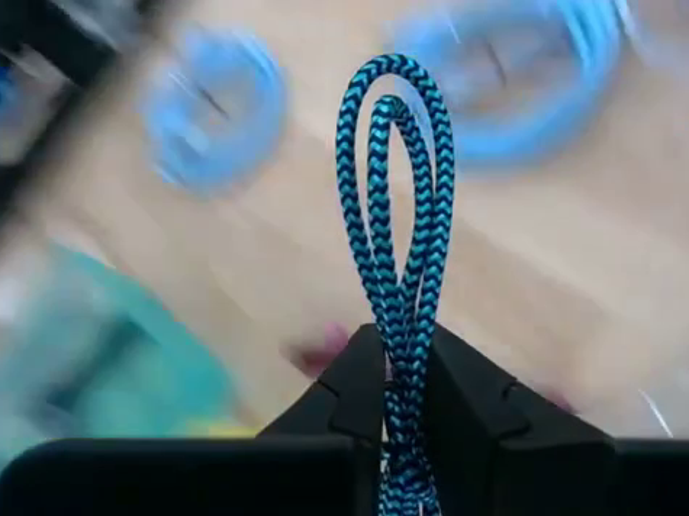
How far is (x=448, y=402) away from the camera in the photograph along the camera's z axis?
7.3cm

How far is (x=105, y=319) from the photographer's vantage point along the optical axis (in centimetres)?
42.7

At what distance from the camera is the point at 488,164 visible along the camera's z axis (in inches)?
12.10

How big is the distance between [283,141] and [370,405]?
0.360 meters

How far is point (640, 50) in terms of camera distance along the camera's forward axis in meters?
0.284

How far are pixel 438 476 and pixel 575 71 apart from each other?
0.301m

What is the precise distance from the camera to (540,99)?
0.997 ft

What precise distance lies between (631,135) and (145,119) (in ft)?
1.497

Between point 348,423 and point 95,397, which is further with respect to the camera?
point 95,397

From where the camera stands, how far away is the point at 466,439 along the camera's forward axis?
67 mm

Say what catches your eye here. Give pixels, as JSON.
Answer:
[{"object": "teal braided USB cable", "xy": [395, 215]}]

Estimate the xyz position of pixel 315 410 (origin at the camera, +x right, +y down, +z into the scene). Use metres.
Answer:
(-0.004, 0.021, 0.064)

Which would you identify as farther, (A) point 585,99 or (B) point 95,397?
(B) point 95,397

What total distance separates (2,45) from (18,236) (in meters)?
0.207

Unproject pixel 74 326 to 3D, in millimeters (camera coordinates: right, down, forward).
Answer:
(-241, 62, 420)

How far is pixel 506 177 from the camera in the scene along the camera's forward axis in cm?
29.8

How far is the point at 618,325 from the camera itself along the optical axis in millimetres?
243

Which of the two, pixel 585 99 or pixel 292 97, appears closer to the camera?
pixel 585 99
